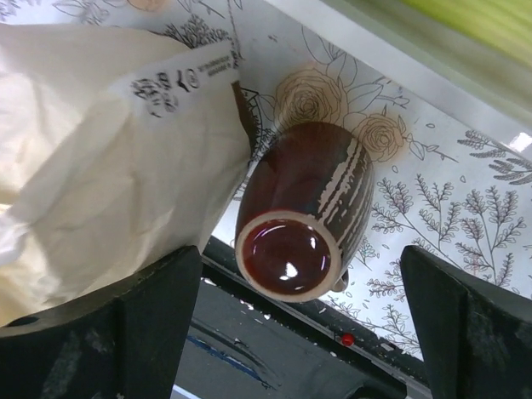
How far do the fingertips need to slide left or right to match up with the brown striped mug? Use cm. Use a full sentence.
Centering the tool tip on the brown striped mug calls for a sideways translation of 0.1 cm to the right.

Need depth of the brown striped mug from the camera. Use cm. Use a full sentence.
The camera is separated from the brown striped mug by 13.5 cm.

